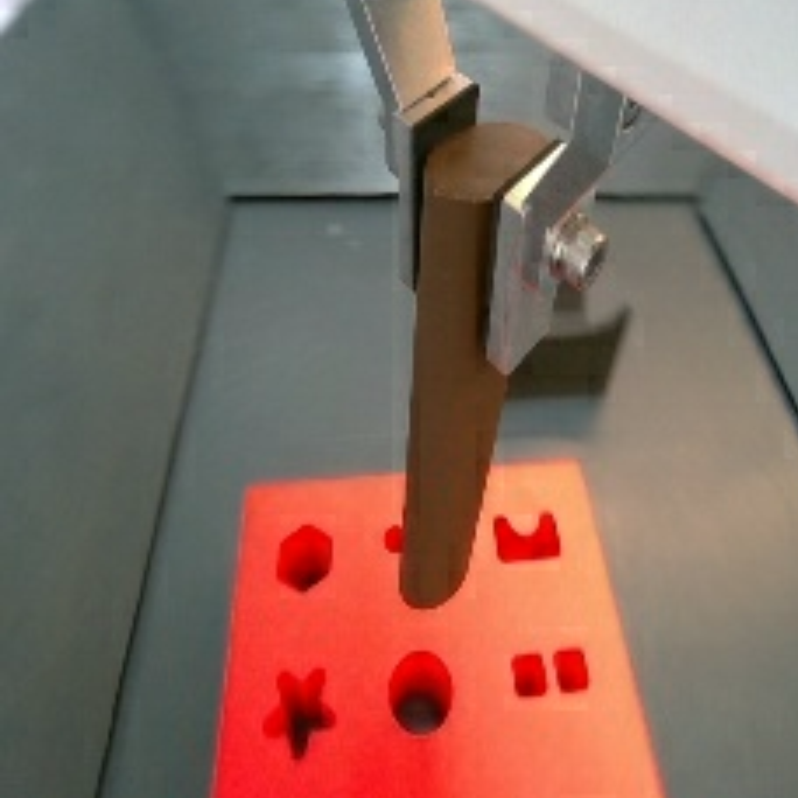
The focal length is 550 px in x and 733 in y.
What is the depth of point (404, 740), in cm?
29.1
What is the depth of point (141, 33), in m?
0.58
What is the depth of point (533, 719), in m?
0.30
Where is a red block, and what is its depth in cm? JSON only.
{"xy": [505, 715], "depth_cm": 29.9}
